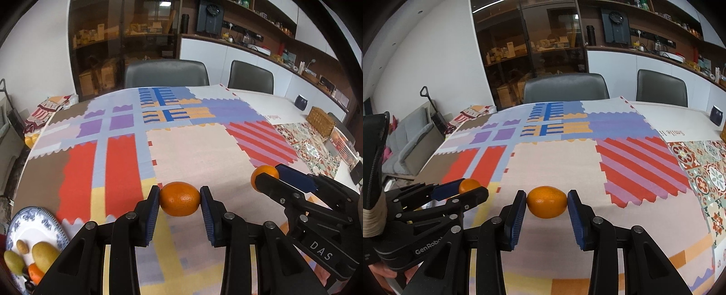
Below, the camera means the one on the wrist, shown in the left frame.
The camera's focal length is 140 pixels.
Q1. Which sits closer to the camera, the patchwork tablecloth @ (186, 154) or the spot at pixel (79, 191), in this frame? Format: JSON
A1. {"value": "spot at pixel (79, 191)"}

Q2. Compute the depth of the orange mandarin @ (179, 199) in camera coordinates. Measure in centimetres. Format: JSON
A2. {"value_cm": 10.7}

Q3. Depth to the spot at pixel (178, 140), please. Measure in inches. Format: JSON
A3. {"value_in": 11.3}

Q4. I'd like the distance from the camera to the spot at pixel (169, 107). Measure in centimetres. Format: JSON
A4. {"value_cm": 38.2}

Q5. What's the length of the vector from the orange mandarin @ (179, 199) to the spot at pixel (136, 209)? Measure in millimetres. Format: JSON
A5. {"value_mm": 36}

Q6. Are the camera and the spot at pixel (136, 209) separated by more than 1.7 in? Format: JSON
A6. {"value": true}

